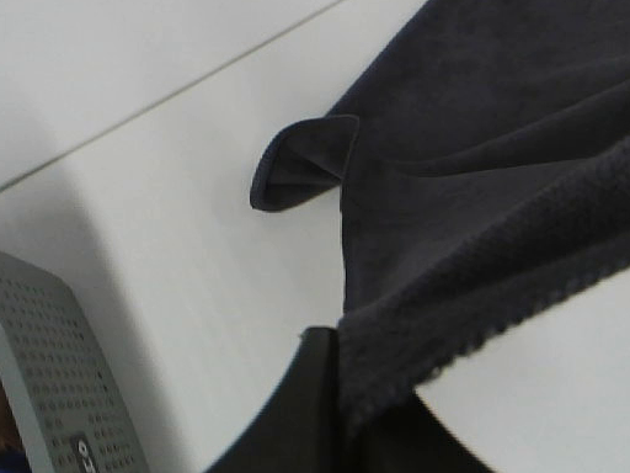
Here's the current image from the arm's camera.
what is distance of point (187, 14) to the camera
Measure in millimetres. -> About 536 mm
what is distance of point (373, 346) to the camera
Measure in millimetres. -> About 105 mm
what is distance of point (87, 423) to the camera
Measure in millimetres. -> About 367 mm
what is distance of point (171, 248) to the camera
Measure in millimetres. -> About 488 mm
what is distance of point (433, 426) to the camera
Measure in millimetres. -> About 83 mm
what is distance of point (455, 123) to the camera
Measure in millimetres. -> About 487 mm
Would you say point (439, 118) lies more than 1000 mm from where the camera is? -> No
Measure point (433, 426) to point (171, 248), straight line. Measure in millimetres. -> About 426 mm
